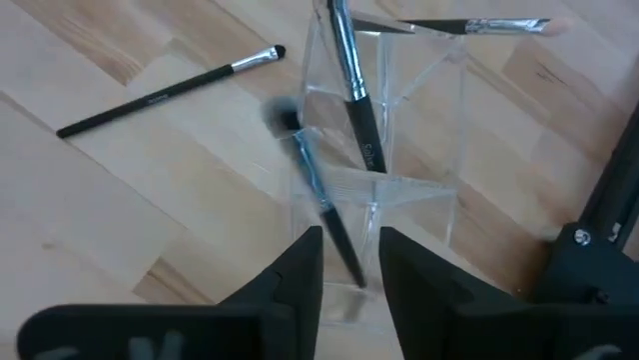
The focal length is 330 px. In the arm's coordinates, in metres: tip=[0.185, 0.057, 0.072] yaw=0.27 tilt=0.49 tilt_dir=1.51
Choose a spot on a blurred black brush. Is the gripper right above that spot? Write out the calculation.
Blurred black brush: at (319, 200)
Where the gripper would land: (312, 226)
Gap right in the picture ≈ 0.004 m
Gap up in the picture ≈ 0.015 m
Picture right, in the arm's axes = (cos(yaw), sin(yaw)) = (cos(0.27), sin(0.27)) = (0.964, 0.267)
Picture up, in the arm's axes = (-sin(yaw), cos(yaw)) = (-0.267, 0.964)
Move = gap right × picture right + gap up × picture up = 0.004 × (0.964, 0.267) + 0.015 × (-0.267, 0.964) = (0.000, 0.016) m
New position = tip + move = (0.185, 0.057) + (0.000, 0.016) = (0.185, 0.073) m
Length of the move = √(0.000² + 0.016²) = 0.016 m
Lined up (within 0.02 m)? 0.016 < 0.02, so yes
